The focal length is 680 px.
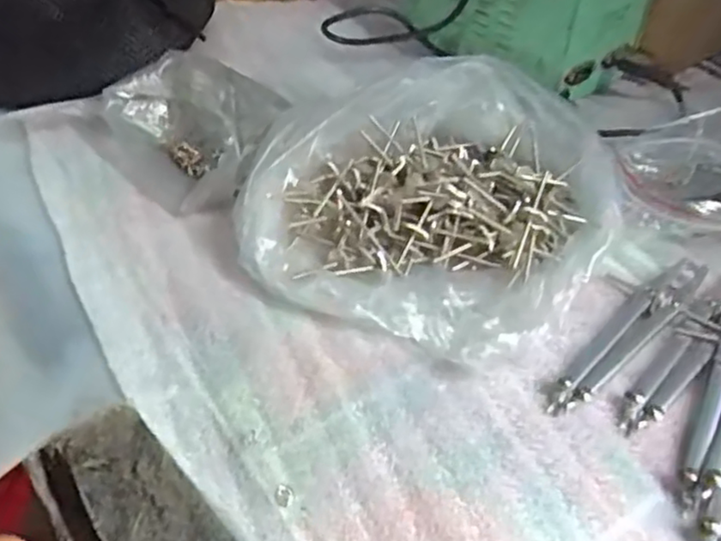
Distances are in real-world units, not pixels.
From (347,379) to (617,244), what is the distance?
169 mm

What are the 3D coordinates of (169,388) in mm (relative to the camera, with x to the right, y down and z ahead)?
(-85, 53, 305)

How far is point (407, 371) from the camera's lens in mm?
316

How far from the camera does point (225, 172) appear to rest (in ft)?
1.30

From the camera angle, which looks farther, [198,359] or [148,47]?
[148,47]

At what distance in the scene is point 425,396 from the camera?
30.4cm

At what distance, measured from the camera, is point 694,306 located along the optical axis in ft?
1.12

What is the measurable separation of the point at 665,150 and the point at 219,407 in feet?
1.00

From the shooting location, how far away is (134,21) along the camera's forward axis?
0.47 m

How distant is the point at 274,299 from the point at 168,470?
104mm

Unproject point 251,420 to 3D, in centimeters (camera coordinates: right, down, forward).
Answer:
(-4.7, 6.4, 29.4)

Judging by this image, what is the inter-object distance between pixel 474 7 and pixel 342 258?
0.24 metres

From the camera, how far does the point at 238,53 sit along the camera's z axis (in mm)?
529

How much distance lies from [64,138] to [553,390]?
13.55 inches

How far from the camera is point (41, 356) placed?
316mm

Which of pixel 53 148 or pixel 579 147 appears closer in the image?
pixel 579 147

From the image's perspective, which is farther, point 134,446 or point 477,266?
point 477,266

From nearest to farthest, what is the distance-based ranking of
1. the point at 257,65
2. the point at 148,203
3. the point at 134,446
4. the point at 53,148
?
the point at 134,446 → the point at 148,203 → the point at 53,148 → the point at 257,65

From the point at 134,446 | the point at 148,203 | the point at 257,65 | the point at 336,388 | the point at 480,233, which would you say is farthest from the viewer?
the point at 257,65

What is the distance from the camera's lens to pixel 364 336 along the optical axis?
1.077 ft

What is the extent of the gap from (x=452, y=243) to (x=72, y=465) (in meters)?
0.21

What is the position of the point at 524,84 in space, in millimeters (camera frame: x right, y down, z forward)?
(95, -108, 396)

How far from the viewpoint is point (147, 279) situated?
35.6cm
